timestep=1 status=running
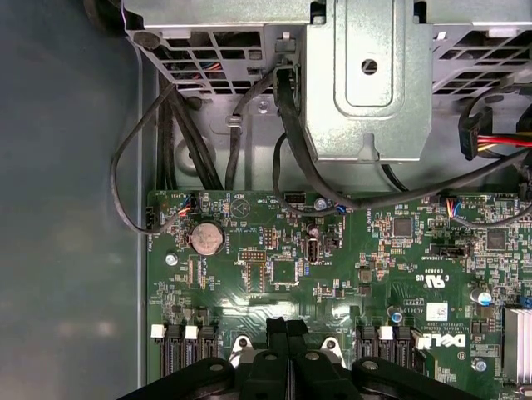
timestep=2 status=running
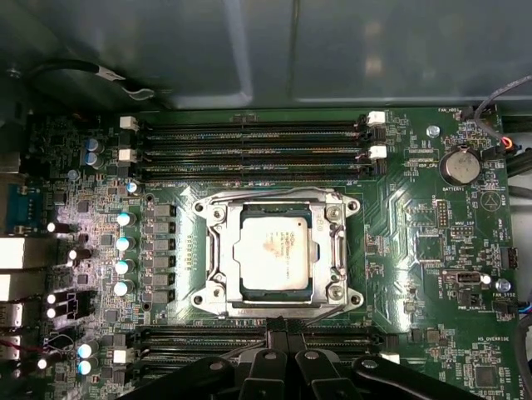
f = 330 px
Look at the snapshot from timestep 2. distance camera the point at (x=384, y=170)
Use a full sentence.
By my estimate, the point at (x=384, y=170) is 192 millimetres from the camera.
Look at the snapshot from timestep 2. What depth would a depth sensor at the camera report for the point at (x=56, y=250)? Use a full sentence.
Relative to the camera, the point at (x=56, y=250) sits at a depth of 204 millimetres.
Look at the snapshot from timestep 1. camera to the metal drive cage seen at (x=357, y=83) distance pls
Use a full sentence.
The metal drive cage seen at (x=357, y=83) is at a depth of 125 millimetres.
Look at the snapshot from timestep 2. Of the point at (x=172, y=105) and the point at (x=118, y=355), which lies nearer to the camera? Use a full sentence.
In the comparison between the point at (x=172, y=105) and the point at (x=118, y=355), the closer to the camera is the point at (x=118, y=355).
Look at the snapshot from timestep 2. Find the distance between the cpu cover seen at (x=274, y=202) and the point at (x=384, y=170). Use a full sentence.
The real-world distance between the cpu cover seen at (x=274, y=202) and the point at (x=384, y=170) is approximately 67 millimetres.
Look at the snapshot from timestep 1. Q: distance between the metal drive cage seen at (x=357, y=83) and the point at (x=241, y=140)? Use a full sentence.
The point at (x=241, y=140) lies at a distance from the metal drive cage seen at (x=357, y=83) of about 112 millimetres.
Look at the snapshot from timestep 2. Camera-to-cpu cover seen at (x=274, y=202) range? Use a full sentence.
The cpu cover seen at (x=274, y=202) has a depth from the camera of 197 millimetres.
